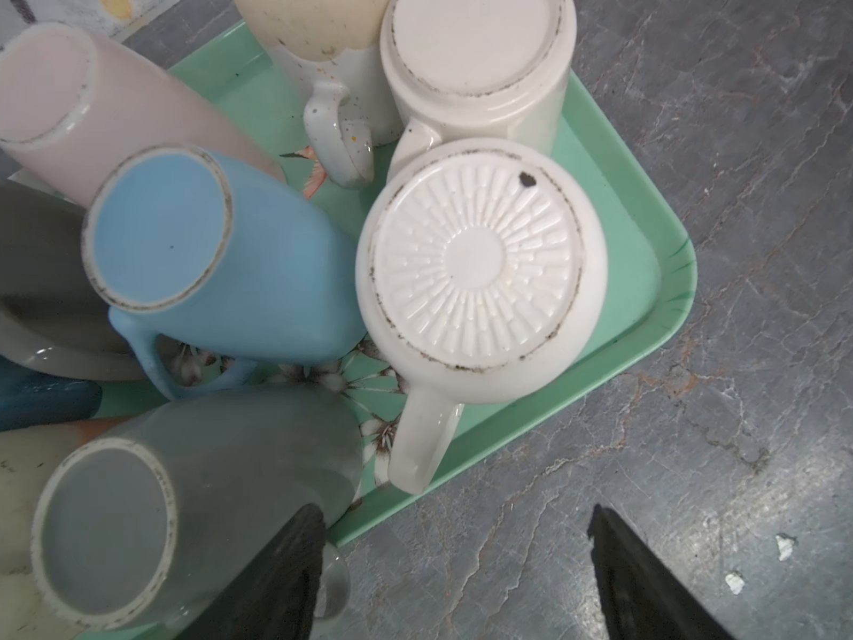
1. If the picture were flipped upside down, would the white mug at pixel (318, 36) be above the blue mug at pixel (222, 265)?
no
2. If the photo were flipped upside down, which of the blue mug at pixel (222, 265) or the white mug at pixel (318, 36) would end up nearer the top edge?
the blue mug
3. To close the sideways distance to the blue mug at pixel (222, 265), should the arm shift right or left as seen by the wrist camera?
left
